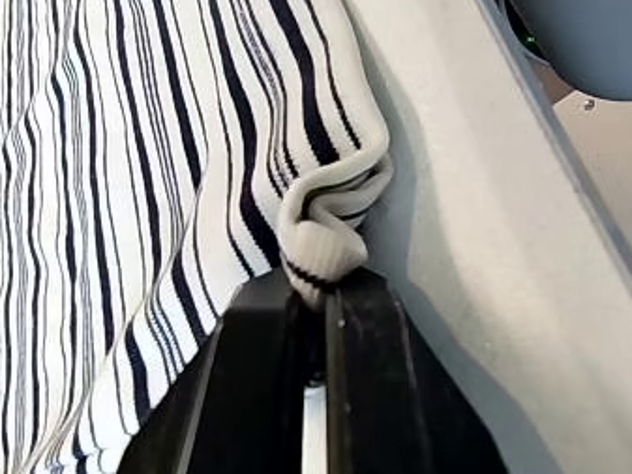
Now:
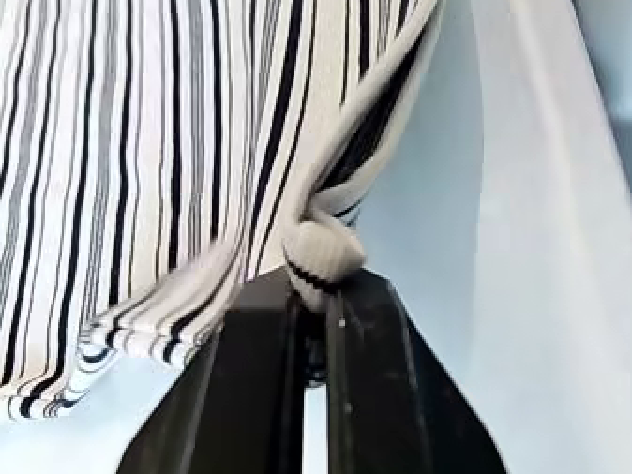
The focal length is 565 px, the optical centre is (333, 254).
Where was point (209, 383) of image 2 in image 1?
on the gripper
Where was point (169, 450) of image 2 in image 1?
on the gripper
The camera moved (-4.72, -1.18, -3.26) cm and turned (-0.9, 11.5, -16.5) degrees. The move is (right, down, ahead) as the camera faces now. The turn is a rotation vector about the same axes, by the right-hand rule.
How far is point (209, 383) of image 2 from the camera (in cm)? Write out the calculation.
Same point in image 1: it moves with the camera, so can't triangulate
Estimated depth ~ 6.6 cm
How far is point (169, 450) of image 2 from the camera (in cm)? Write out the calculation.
Same point in image 1: it moves with the camera, so can't triangulate
Estimated depth ~ 6.1 cm
